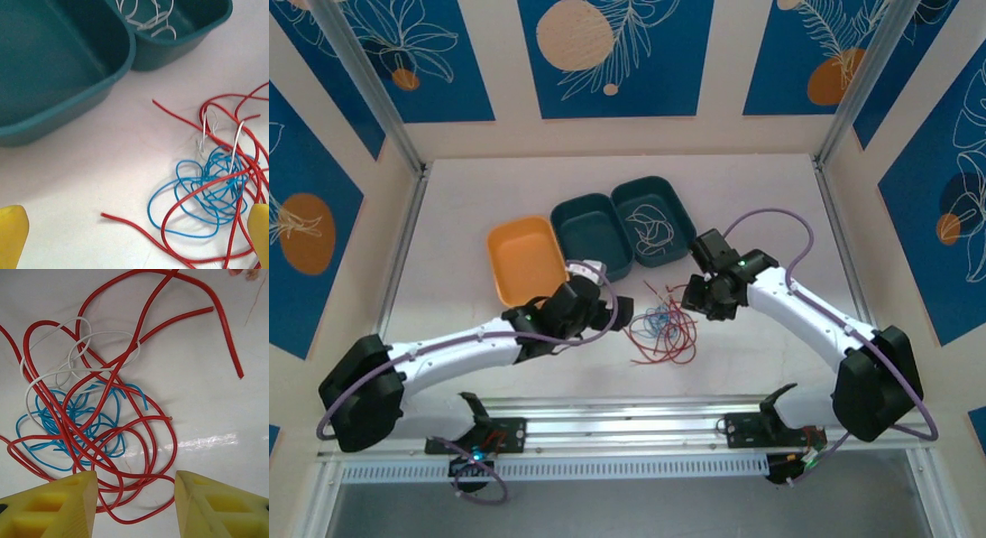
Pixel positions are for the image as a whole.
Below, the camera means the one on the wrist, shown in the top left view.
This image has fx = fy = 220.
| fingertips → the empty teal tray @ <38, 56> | 206 mm |
